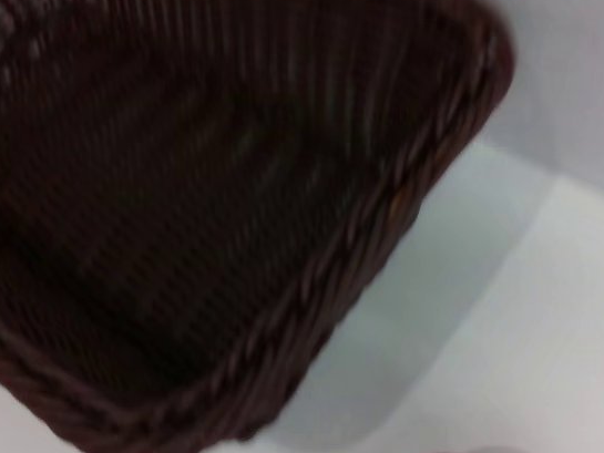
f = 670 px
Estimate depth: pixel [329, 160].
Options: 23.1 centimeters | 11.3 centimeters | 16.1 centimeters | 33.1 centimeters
33.1 centimeters

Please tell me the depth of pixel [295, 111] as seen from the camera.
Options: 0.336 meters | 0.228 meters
0.336 meters

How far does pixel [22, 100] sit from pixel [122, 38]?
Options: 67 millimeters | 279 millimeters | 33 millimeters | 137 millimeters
67 millimeters

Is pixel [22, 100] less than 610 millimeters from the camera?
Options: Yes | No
Yes

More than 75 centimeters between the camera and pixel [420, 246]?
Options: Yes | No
No

